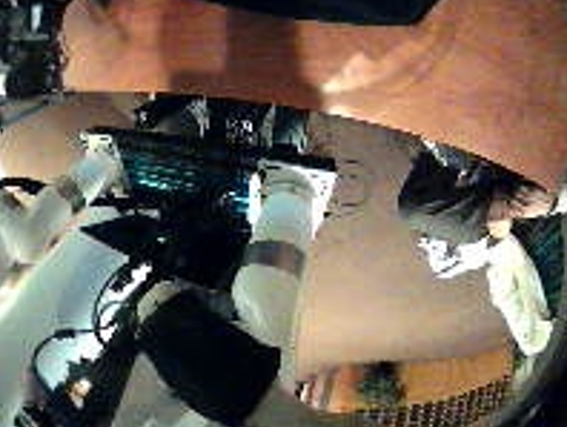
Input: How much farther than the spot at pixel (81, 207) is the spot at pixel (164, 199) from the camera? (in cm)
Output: 13.6
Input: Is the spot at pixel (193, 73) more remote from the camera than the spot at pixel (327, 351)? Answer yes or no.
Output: No.
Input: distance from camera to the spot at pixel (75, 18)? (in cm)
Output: 13.9
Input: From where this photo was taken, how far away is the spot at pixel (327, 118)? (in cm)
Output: 98.8
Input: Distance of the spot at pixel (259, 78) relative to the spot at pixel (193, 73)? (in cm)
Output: 8.8
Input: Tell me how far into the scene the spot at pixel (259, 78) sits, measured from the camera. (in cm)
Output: 22.0
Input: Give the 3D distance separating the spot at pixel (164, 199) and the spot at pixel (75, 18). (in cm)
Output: 43.3
